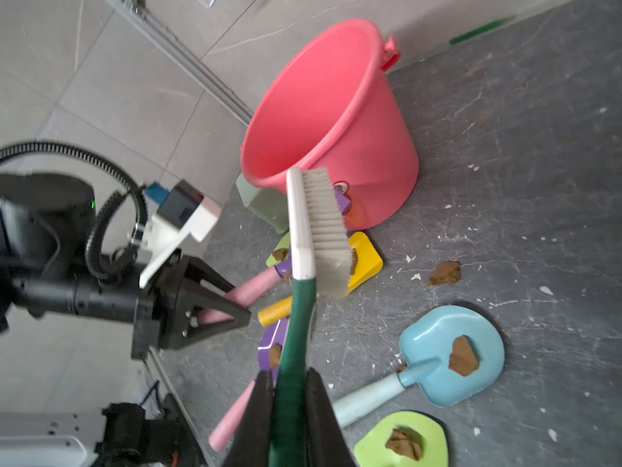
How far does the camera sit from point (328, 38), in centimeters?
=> 32.5cm
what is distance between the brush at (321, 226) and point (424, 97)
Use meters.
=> 0.401m
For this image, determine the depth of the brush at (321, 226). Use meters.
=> 0.128m
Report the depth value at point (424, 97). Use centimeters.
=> 42.9cm
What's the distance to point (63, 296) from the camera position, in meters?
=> 0.207m
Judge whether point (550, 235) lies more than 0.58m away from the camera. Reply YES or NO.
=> NO
